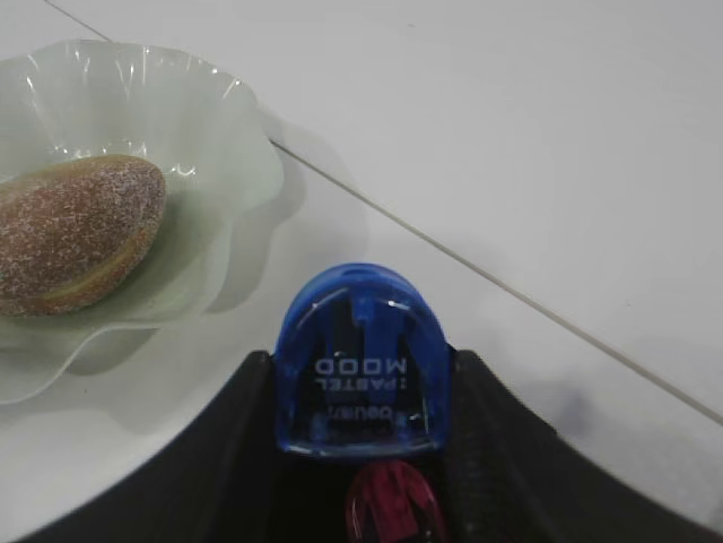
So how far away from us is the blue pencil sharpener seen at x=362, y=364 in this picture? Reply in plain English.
The depth of the blue pencil sharpener seen at x=362, y=364 is 11.0 cm.
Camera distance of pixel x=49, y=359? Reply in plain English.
The distance from the camera to pixel x=49, y=359 is 26.4 cm.
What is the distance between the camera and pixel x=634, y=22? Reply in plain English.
Pixel x=634, y=22 lies at roughly 43.8 cm from the camera.
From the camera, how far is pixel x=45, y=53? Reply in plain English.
Pixel x=45, y=53 has a depth from the camera of 32.1 cm.
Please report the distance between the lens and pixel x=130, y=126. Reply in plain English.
Pixel x=130, y=126 is at a depth of 34.1 cm.
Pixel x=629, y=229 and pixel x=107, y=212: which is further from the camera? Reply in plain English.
Out of pixel x=629, y=229 and pixel x=107, y=212, the one further from the camera is pixel x=629, y=229.
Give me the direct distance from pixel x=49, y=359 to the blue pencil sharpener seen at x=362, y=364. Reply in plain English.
The real-world distance between pixel x=49, y=359 and the blue pencil sharpener seen at x=362, y=364 is approximately 21.6 cm.
